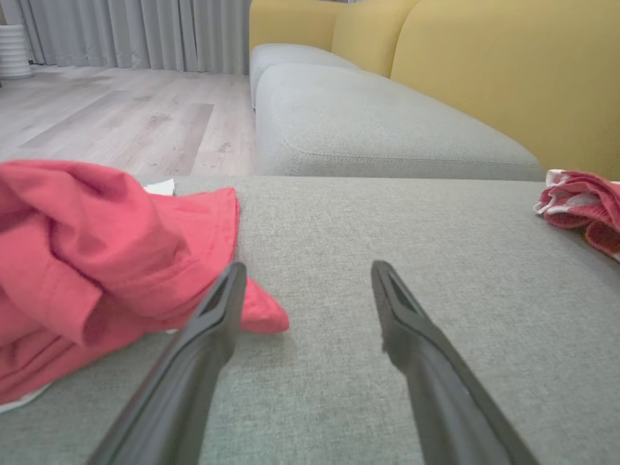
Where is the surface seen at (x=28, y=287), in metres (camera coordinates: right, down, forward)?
(-0.088, 0.017, 0.095)

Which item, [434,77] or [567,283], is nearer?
[567,283]

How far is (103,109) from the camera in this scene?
5.912ft

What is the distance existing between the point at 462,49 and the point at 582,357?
109.5 centimetres

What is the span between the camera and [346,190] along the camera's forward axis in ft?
1.075

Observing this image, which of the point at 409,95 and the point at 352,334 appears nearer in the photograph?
the point at 352,334

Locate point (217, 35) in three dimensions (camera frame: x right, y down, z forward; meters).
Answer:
(-0.877, -1.874, 3.035)

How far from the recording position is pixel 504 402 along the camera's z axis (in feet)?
0.456

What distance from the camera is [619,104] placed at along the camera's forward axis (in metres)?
0.565

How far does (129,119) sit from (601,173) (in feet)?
6.301

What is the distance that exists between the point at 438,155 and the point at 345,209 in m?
0.382

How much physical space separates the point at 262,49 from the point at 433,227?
222.8 centimetres

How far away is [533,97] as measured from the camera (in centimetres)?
73.4

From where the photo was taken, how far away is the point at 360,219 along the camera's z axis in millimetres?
265

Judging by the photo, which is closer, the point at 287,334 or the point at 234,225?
the point at 287,334

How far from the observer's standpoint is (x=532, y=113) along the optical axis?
734mm

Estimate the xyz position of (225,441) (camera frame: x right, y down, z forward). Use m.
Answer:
(-0.033, 0.081, 0.118)

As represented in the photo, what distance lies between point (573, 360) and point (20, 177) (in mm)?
261

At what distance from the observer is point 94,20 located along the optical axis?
2764mm

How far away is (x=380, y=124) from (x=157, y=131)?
4.327 ft

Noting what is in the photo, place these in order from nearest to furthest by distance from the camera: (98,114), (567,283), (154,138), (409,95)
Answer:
(567,283) → (409,95) → (154,138) → (98,114)

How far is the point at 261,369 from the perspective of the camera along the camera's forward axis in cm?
14.3

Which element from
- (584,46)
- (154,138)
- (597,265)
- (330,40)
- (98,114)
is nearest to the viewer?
(597,265)
